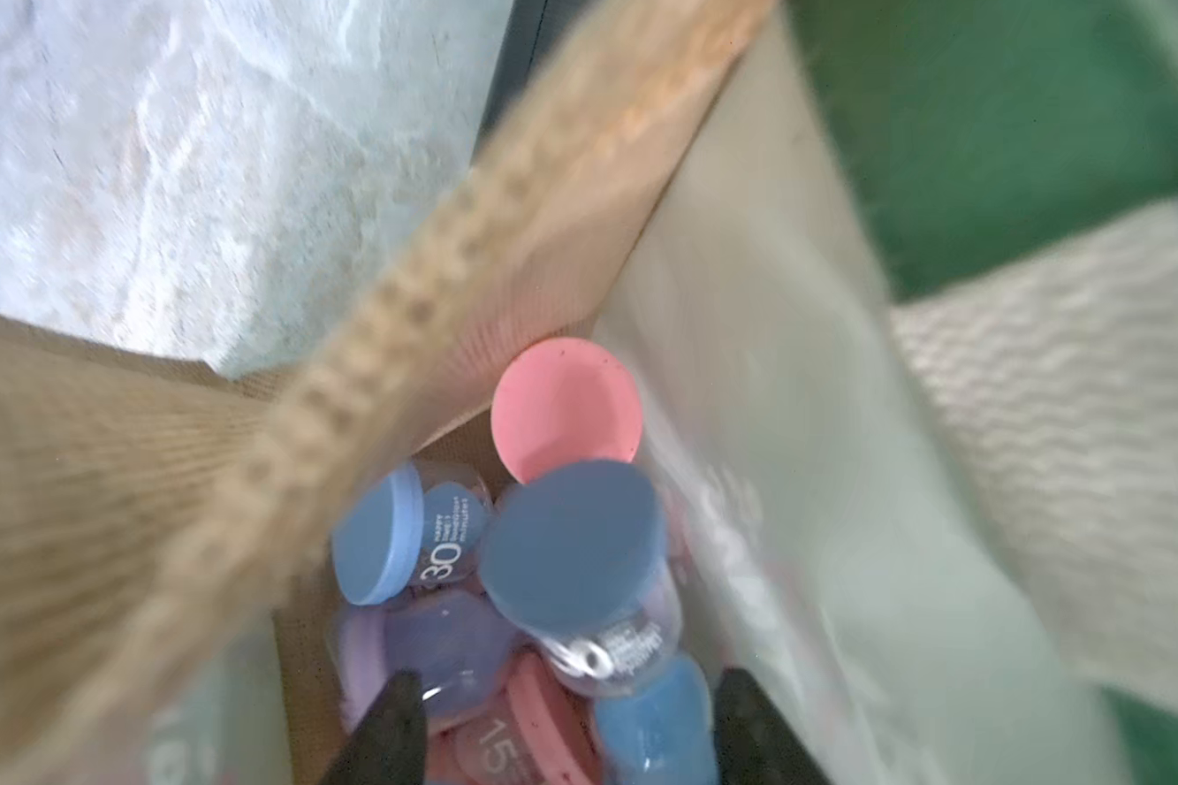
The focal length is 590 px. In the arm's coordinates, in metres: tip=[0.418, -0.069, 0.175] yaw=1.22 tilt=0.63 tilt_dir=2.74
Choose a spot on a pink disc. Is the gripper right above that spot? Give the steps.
Pink disc: pixel (564, 406)
Going straight down, the gripper lands at: (554, 541)
Gap right in the image ≈ 0.002 m
Gap up in the image ≈ 0.048 m
Image right, in the arm's axes = (cos(yaw), sin(yaw)) = (cos(1.22), sin(1.22)) = (0.344, 0.939)
Image up, in the arm's axes = (-sin(yaw), cos(yaw)) = (-0.939, 0.344)
Move = gap right × image right + gap up × image up = 0.002 × (0.344, 0.939) + 0.048 × (-0.939, 0.344) = (-0.044, 0.018) m
New position = tip + move = (0.418, -0.069) + (-0.044, 0.018) = (0.374, -0.051) m
Length of the move = √((-0.044)² + 0.018²) = 0.048 m
Lined up (within 0.02 m)? 0.048 ≥ 0.02, so no
